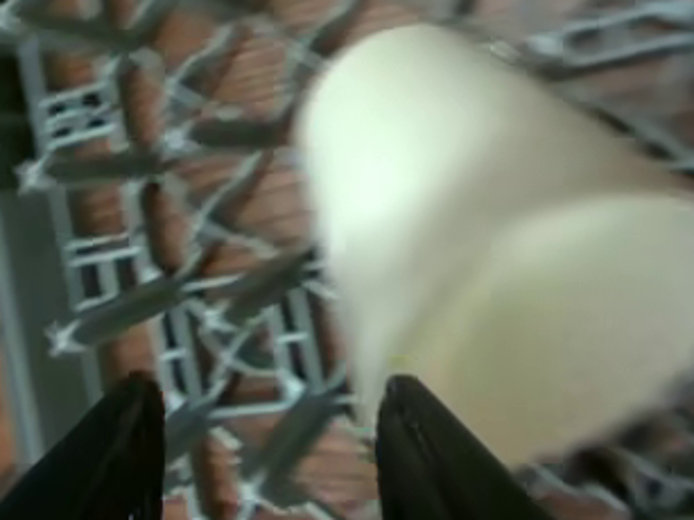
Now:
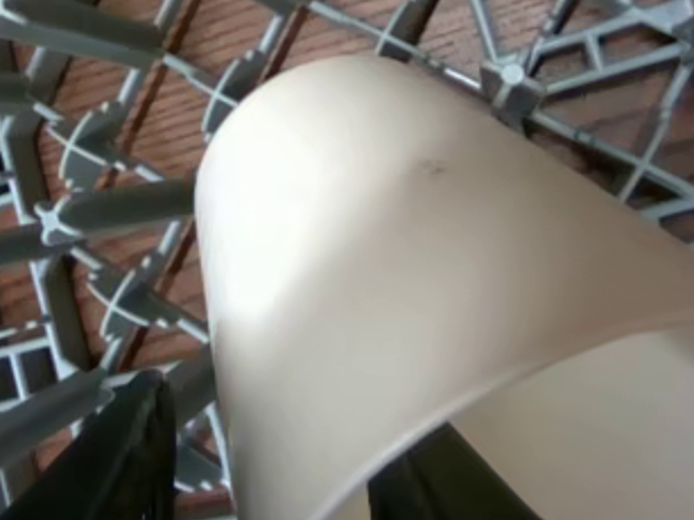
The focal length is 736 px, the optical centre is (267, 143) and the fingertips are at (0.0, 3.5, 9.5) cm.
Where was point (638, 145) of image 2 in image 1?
[646, 114]
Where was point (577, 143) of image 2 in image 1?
[599, 109]
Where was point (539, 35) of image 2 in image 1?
[570, 17]
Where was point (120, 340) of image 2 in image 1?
[201, 251]
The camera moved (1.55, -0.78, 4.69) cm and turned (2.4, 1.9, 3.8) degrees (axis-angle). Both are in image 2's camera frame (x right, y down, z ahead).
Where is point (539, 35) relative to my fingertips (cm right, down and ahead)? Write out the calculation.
In image 1: (570, 17)
Lens distortion: small
Without the rotation = (570, 17) rotated by (-2.4, -1.9, -3.8) degrees = (532, 31)
Disparity in x = 532 - 539 = -7 px, too small to triangulate
Estimated depth: about 20.9 cm
Right of the camera = (x - centre x) * depth / focal length = (539 - 267) * 20.9 / 736 = 7.7 cm
Down from the camera = (y - centre y) * depth / focal length = (35 - 143) * 20.9 / 736 = -3.1 cm
From the fingertips = (right, down, depth) - fingertips = (7.7, -3.1, 20.9) - (0.0, 3.5, 9.5) = (7.7, -6.6, 11.4) cm
Would closing now pinch that exact spot? no
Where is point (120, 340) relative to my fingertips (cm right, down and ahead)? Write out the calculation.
In image 1: (201, 251)
Lens distortion: small
Without the rotation = (201, 251) rotated by (-2.4, -1.9, -3.8) degrees = (184, 288)
Disparity in x = 184 - 120 = 64 px
Pixels from centre = 184 - 267 = -83 px
Depth = (focal length * move right - pixels from centre * move ahead) / disparity = (736 * 1.55 - (-83) * 4.69) / 64 = (1140.8 - (-389.27)) / 64 = 1530.07 / 64 = 23.9 cm
Right of the camera = (x - centre x) * depth / focal length = (120 - 267) * 23.9 / 736 = -4.8 cm
Down from the camera = (y - centre y) * depth / focal length = (340 - 143) * 23.9 / 736 = 6.4 cm
From the fingertips = (right, down, depth) - fingertips = (-4.8, 6.4, 23.9) - (0.0, 3.5, 9.5) = (-4.8, 2.9, 14.4) cm
Would closing now pinch that exact spot? no
